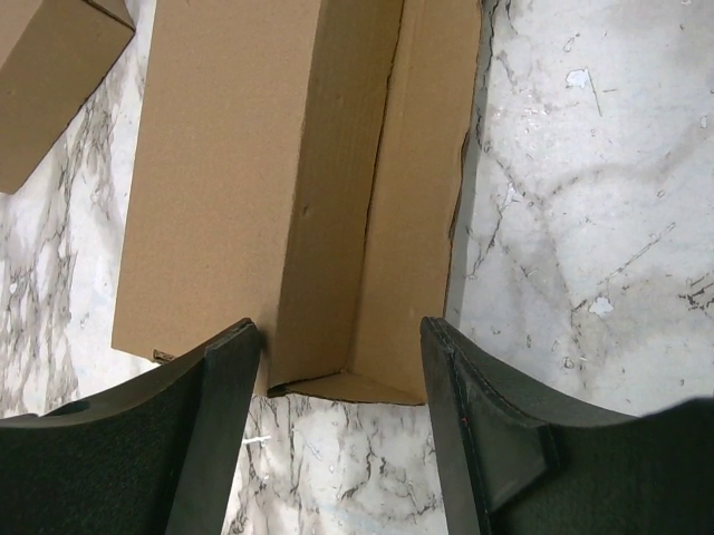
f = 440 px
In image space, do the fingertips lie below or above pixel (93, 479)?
above

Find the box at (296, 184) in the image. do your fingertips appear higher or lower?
lower

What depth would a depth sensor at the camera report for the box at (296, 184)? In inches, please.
around 5.8 inches

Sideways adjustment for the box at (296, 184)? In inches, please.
left by 0.6 inches

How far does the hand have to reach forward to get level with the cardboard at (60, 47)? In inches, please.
around 8.0 inches

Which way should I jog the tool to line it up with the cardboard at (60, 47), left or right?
left

